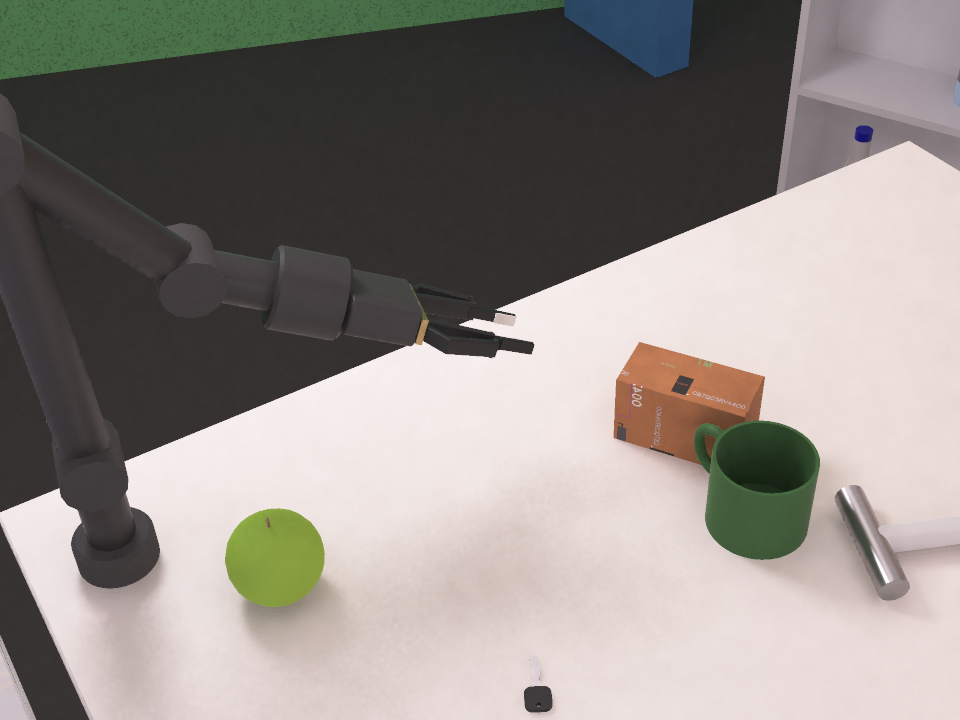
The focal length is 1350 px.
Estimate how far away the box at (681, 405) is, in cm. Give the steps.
True span ≈ 11.9 cm
Endpoints: (616, 388), (741, 422)
Span in pixels = √((741 - 616)² + (422 - 388)²) = 130 px
Distance = focal length · true span / span in pixels = 1350 · 11.9 / 130 = 123.6 cm
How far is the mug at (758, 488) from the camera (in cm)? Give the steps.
True span ≈ 12.0 cm
Endpoints: (755, 421), (762, 559)
Span in pixels = √((762 - 755)² + (559 - 421)²) = 138 px
Distance = focal length · true span / span in pixels = 1350 · 12.0 / 138 = 117.4 cm
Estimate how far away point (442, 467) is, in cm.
127.0
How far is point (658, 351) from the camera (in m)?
1.27
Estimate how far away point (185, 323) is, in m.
2.90
